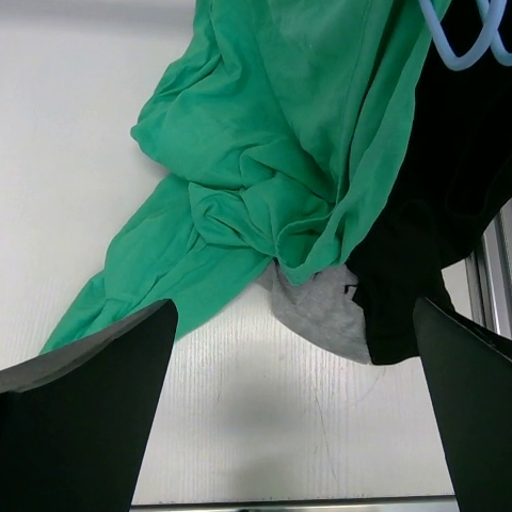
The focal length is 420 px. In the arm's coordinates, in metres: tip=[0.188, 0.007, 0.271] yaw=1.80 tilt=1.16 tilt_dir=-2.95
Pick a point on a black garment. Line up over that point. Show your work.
Black garment: pixel (477, 116)
Where the gripper would land: (269, 353)
Offset right in the image ~ 0.139 m
Offset up in the image ~ 0.155 m
Image right, in the arm's axes = (cos(yaw), sin(yaw)) = (cos(1.80), sin(1.80)) = (-0.227, 0.974)
Image up, in the arm's axes = (-sin(yaw), cos(yaw)) = (-0.974, -0.227)
Move = offset right * image right + offset up * image up = 0.139 * (-0.227, 0.974) + 0.155 * (-0.974, -0.227) = (-0.183, 0.100) m
Target = tip + move = (0.188, 0.007) + (-0.183, 0.100) = (0.005, 0.107) m
Distance to move = sqrt((-0.183)**2 + 0.100**2) = 0.209 m
Lined up before moving (within 0.02 m)? 0.209 >= 0.02, so no
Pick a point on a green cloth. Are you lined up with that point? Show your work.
Green cloth: pixel (277, 125)
Where the gripper would land: (269, 353)
Offset right in the image ~ 0.002 m
Offset up in the image ~ 0.207 m
Image right, in the arm's axes = (cos(yaw), sin(yaw)) = (cos(1.80), sin(1.80)) = (-0.227, 0.974)
Image up, in the arm's axes = (-sin(yaw), cos(yaw)) = (-0.974, -0.227)
Move = offset right * image right + offset up * image up = 0.002 * (-0.227, 0.974) + 0.207 * (-0.974, -0.227) = (-0.202, -0.045) m
Target = tip + move = (0.188, 0.007) + (-0.202, -0.045) = (-0.014, -0.038) m
Distance to move = sqrt((-0.202)**2 + (-0.045)**2) = 0.207 m
Lined up (within 0.02 m)? 0.207 >= 0.02, so no
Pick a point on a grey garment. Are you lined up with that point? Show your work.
Grey garment: pixel (318, 309)
Where the gripper would land: (269, 353)
Offset right in the image ~ 0.047 m
Offset up in the image ~ 0.043 m
Image right, in the arm's axes = (cos(yaw), sin(yaw)) = (cos(1.80), sin(1.80)) = (-0.227, 0.974)
Image up, in the arm's axes = (-sin(yaw), cos(yaw)) = (-0.974, -0.227)
Move = offset right * image right + offset up * image up = 0.047 * (-0.227, 0.974) + 0.043 * (-0.974, -0.227) = (-0.053, 0.036) m
Target = tip + move = (0.188, 0.007) + (-0.053, 0.036) = (0.135, 0.043) m
Distance to move = sqrt((-0.053)**2 + 0.036**2) = 0.064 m
Lined up (within 0.02 m)? 0.064 >= 0.02, so no
